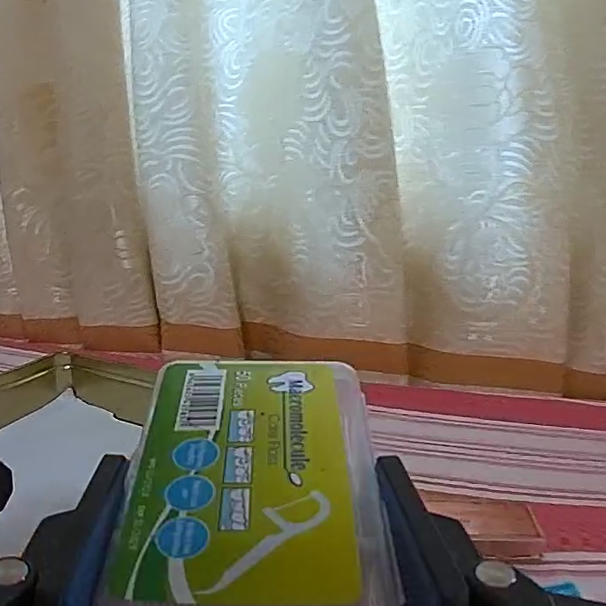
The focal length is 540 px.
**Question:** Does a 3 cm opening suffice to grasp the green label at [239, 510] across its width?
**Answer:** No

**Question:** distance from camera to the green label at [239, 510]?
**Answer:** Roughly 9.5 cm.

